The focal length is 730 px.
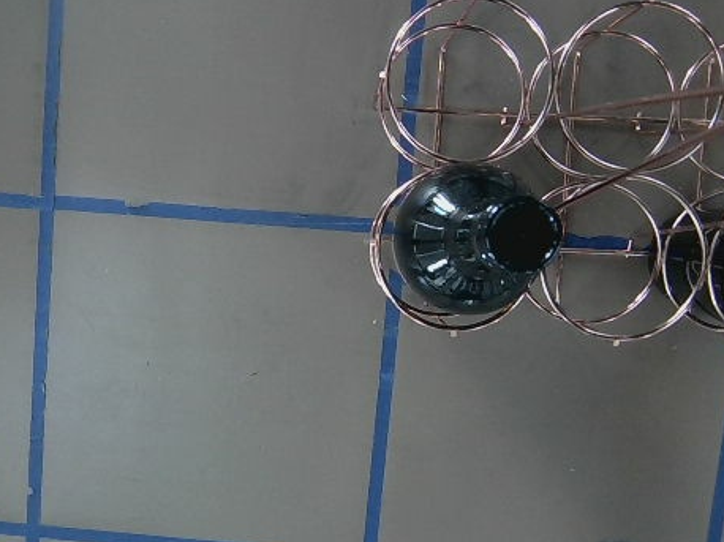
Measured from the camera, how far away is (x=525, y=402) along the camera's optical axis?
0.509 meters

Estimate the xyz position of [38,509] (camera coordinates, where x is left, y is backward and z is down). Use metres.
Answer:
(0.233, -0.511, 0.172)

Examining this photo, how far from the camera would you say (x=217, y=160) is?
0.492 m

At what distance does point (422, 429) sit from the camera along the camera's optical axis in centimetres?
50.9

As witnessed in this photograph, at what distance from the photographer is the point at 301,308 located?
0.501m

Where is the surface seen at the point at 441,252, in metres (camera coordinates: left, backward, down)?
(-0.035, -0.322, -0.008)

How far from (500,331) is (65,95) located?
1.102 feet

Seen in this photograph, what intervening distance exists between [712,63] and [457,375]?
261mm

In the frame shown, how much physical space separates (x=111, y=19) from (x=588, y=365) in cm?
39.8

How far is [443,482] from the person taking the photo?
0.513 metres

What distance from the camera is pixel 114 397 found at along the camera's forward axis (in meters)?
0.505

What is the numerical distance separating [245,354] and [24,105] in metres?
0.228

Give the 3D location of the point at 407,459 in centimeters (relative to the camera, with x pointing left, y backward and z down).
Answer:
(-3.1, -51.1, 13.2)

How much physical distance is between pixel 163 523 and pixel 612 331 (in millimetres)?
342

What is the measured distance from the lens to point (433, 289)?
0.340 m

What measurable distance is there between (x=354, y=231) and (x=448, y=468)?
0.584 feet

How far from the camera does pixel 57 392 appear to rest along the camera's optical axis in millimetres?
504

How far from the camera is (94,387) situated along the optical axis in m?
0.504
